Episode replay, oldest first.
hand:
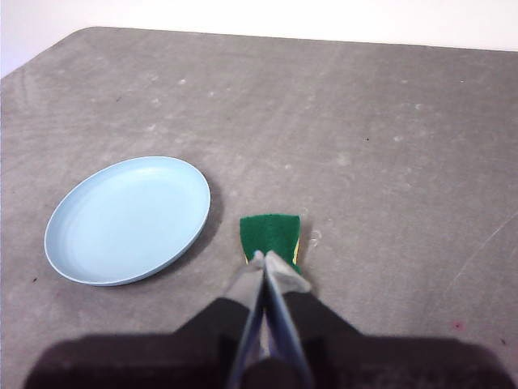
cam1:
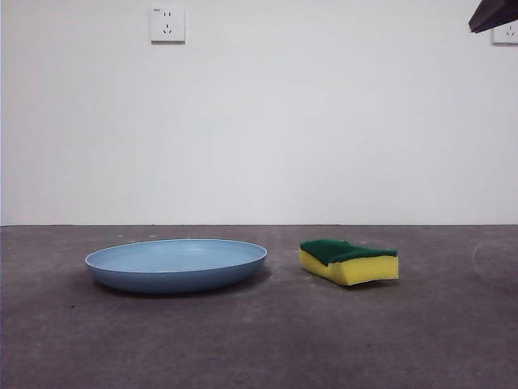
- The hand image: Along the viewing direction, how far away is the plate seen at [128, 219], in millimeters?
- 469mm.
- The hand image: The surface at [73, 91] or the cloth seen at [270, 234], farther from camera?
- The surface at [73, 91].
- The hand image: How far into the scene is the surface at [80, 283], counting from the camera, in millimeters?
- 387mm.
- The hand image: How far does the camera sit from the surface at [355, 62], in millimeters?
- 665mm.
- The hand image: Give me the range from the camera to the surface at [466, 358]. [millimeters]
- 54mm.
